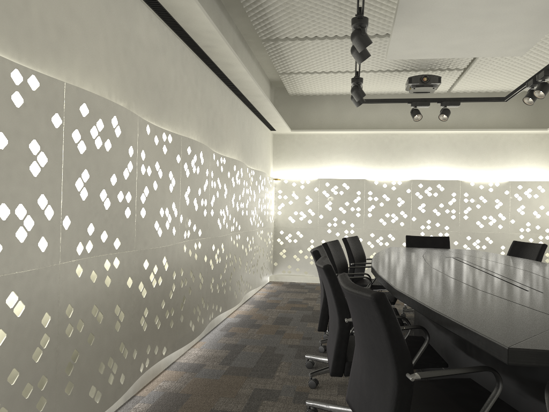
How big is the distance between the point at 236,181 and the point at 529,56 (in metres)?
3.04

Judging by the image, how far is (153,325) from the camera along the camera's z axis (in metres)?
2.54

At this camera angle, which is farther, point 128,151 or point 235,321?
point 235,321

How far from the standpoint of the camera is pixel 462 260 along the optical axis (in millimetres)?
3235

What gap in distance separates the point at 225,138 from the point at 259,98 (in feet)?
2.09

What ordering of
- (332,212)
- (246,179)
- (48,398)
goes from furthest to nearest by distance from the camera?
(332,212)
(246,179)
(48,398)

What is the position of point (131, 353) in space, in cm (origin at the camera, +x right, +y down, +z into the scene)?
(-69, 71, 227)

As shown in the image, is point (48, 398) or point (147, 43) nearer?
point (48, 398)

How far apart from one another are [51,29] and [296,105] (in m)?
4.99

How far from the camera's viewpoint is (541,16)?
2.81 metres

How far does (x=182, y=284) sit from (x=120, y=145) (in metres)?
1.28

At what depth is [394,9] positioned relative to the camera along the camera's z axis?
3569 millimetres

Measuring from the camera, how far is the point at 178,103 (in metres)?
2.99

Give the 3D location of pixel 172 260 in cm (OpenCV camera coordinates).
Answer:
(-59, 32, 275)

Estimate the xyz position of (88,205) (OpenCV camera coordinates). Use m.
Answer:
(-0.74, 0.00, 1.89)

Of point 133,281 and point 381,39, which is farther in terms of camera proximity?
point 381,39

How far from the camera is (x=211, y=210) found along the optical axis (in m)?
3.52

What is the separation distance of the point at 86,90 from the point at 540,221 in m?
5.74

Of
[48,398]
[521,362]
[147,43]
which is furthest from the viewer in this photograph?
[147,43]

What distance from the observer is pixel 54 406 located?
1.69m

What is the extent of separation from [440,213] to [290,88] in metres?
2.49

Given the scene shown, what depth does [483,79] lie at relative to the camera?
17.5ft

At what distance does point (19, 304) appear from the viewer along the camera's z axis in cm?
158
